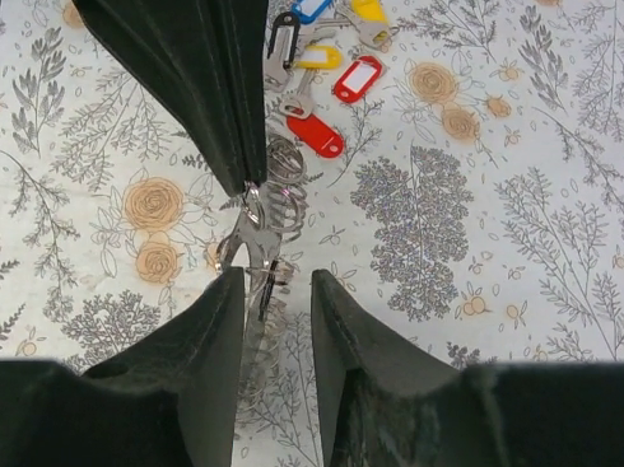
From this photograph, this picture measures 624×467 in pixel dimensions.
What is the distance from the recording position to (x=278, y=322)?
1.036ft

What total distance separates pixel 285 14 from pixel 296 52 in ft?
0.104

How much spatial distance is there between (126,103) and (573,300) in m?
0.344

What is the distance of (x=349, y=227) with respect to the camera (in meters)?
0.346

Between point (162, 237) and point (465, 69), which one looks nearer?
point (162, 237)

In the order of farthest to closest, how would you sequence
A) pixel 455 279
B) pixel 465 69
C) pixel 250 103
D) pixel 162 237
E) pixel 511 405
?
pixel 465 69 → pixel 455 279 → pixel 162 237 → pixel 250 103 → pixel 511 405

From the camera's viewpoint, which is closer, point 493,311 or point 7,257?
point 7,257

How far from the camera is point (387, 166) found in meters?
0.367

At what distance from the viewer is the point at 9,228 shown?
0.308 metres

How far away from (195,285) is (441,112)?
229 mm

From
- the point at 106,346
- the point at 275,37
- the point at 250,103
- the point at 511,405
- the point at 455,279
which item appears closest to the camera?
the point at 511,405

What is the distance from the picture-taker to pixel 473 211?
36.6 cm

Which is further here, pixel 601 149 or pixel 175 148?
pixel 601 149

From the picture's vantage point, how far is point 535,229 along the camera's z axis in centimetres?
36.9

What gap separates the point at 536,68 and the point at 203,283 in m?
0.326

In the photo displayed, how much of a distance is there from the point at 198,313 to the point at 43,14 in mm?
371

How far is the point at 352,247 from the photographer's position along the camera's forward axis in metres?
0.341

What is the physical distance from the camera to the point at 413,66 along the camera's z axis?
1.323ft

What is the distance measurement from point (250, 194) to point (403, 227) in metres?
0.209

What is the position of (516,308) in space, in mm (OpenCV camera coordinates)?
(137, 50, 345)

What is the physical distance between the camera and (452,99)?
0.397 m

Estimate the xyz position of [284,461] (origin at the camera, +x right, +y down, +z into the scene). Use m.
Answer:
(-0.016, 0.131, 0.289)

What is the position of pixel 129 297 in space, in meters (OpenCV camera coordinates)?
(-0.114, 0.040, 0.306)
